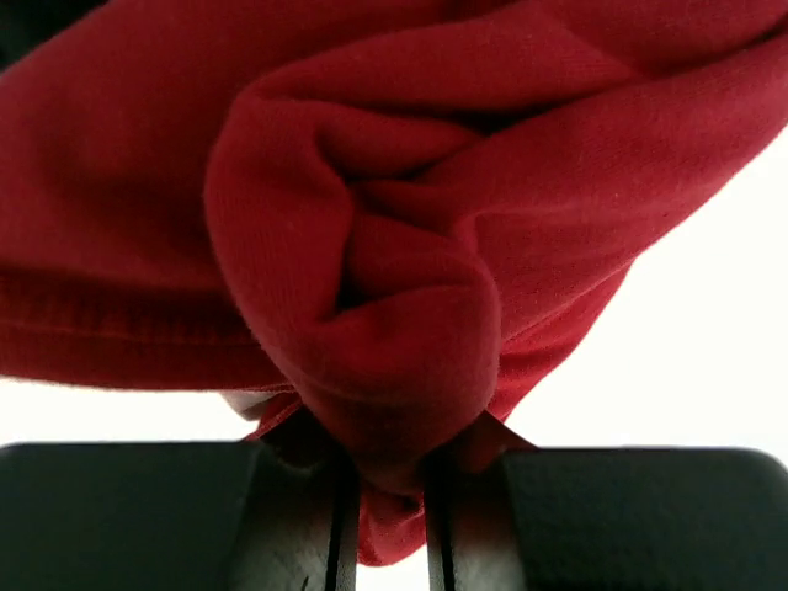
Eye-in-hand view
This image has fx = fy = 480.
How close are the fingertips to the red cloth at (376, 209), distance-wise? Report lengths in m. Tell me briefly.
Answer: Close to 0.059 metres.
